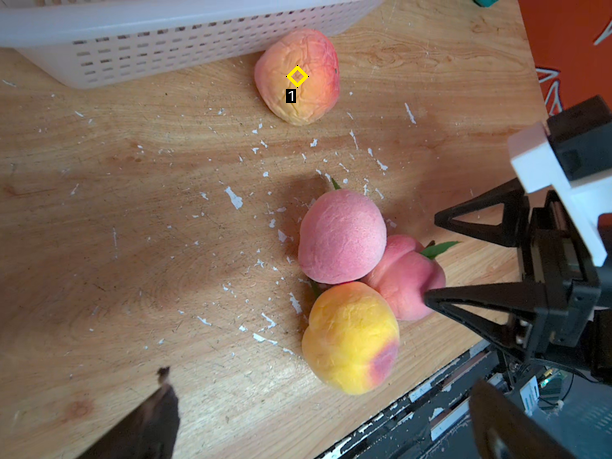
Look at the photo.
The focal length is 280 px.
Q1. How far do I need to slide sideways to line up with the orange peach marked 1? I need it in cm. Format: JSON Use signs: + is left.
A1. {"left_cm": 1.3}

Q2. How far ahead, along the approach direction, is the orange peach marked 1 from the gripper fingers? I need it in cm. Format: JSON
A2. {"answer_cm": 18.9}

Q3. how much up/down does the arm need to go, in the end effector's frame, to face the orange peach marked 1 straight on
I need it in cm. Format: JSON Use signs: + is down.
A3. {"down_cm": -9.8}

